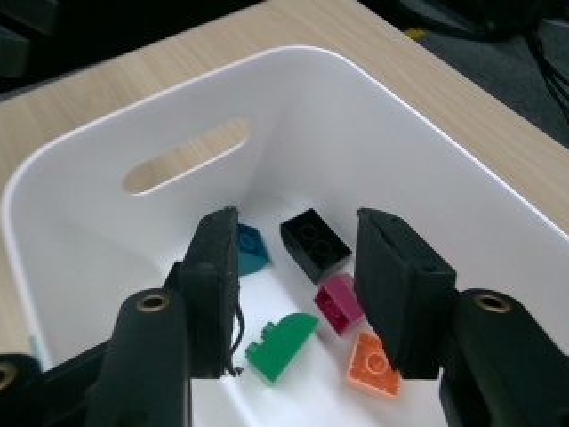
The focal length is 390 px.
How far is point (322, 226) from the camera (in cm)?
28.6
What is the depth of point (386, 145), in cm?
21.1
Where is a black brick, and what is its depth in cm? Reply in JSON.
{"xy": [315, 242], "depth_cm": 28.3}
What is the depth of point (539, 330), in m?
0.061
